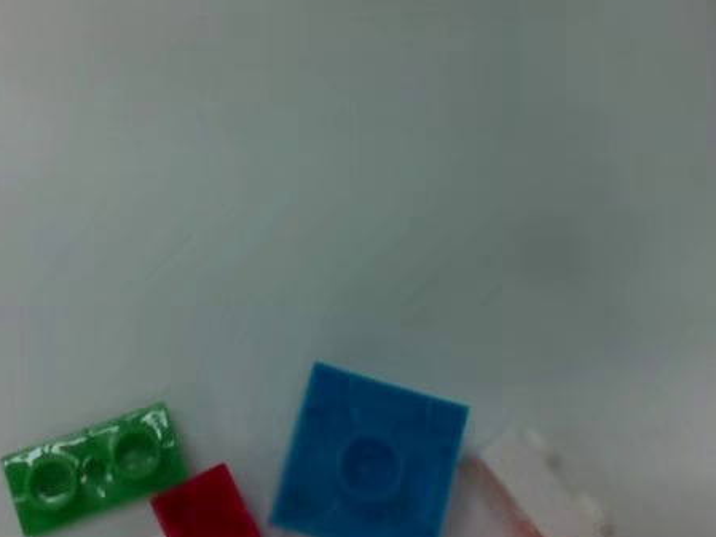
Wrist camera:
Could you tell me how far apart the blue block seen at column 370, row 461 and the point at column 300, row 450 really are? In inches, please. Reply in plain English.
The distance from the blue block seen at column 370, row 461 to the point at column 300, row 450 is 0.5 inches.
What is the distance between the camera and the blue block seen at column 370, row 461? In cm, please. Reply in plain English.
The depth of the blue block seen at column 370, row 461 is 18.4 centimetres.
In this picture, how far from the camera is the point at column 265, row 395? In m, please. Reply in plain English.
The point at column 265, row 395 lies at roughly 0.194 metres from the camera.
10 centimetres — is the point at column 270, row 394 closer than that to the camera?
Nope
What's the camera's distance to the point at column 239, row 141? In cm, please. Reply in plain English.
The point at column 239, row 141 lies at roughly 20.7 centimetres from the camera.
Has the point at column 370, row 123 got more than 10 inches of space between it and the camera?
Nope
